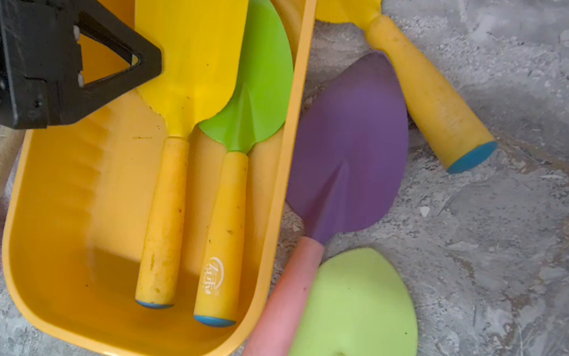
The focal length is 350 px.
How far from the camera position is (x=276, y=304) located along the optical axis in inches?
7.82

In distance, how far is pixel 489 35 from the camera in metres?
0.248

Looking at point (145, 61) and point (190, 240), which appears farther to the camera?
point (190, 240)

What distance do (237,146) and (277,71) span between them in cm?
5.2

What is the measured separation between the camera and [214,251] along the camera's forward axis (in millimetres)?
212

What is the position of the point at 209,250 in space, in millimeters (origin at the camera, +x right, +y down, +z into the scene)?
(-49, 43, 214)

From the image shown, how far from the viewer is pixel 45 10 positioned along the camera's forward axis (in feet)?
0.458

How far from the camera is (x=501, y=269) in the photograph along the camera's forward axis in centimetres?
21.5

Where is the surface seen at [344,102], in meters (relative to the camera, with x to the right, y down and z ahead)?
(0.035, -0.043, 0.233)

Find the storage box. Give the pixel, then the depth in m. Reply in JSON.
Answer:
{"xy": [25, 218], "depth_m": 0.203}

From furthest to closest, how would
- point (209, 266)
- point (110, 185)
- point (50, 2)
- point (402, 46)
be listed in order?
point (110, 185) → point (402, 46) → point (209, 266) → point (50, 2)

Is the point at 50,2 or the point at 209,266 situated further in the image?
the point at 209,266

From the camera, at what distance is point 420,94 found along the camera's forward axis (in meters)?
0.218

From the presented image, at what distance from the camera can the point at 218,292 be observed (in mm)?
200

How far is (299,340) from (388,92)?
0.152 metres

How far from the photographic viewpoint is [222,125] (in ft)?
0.798

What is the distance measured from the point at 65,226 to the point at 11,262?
4.7 cm

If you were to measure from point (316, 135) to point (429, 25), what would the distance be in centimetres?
9.8

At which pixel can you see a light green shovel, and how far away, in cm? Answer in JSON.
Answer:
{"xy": [356, 338], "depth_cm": 21.0}
